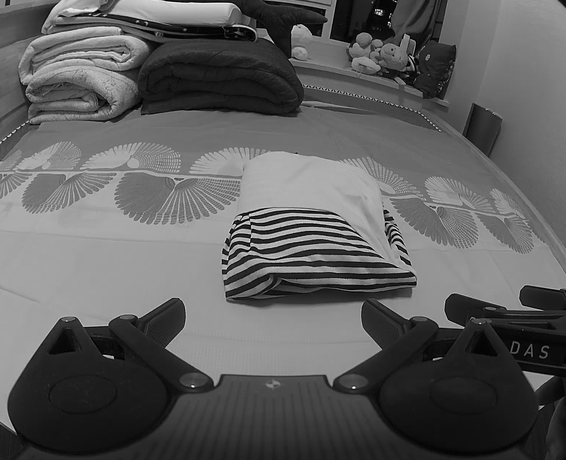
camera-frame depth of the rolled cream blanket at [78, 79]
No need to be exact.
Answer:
63 cm or so.
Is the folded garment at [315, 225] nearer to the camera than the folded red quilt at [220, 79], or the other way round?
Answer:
That's the folded garment.
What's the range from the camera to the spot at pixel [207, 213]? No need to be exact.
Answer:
I'd estimate 46 cm.
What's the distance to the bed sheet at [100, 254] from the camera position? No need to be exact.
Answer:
I'd say 36 cm.
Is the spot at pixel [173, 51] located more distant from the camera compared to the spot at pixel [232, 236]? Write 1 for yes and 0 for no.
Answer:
1
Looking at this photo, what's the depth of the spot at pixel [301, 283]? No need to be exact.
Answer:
Somewhere near 33 cm.
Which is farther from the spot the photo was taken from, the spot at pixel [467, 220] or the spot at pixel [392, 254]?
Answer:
It's the spot at pixel [467, 220].
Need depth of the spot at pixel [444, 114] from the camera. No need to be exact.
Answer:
It's about 135 cm away.
